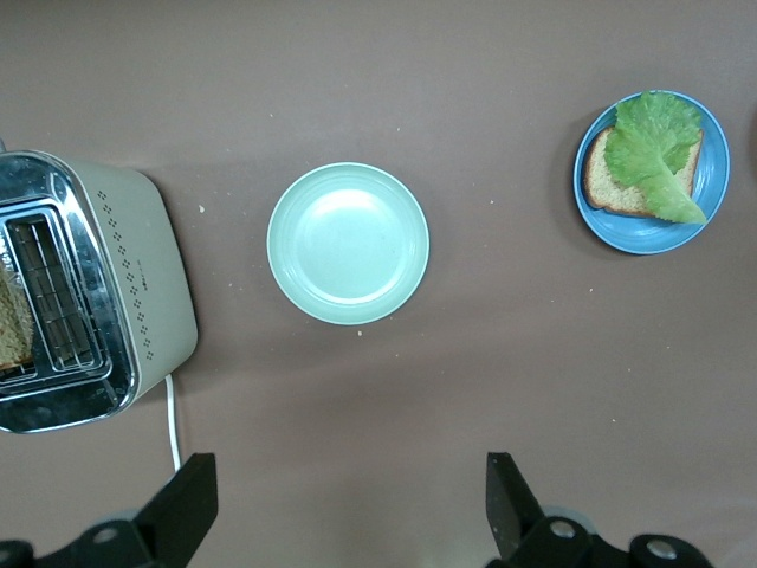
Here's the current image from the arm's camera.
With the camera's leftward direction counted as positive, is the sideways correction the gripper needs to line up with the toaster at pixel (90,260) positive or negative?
positive
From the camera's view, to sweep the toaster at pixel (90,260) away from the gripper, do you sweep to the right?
no
